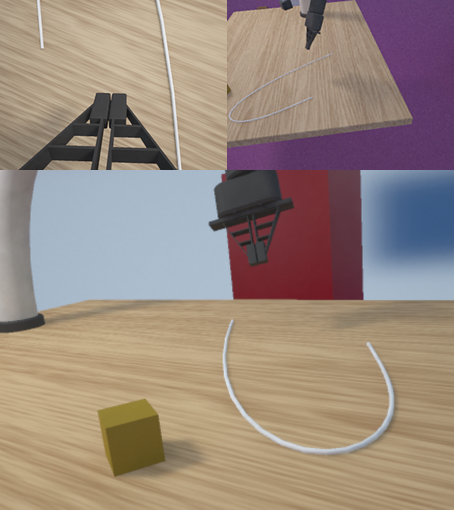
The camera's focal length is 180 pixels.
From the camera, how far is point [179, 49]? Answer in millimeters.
209
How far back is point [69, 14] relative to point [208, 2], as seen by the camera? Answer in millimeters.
42
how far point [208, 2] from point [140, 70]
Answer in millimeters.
110
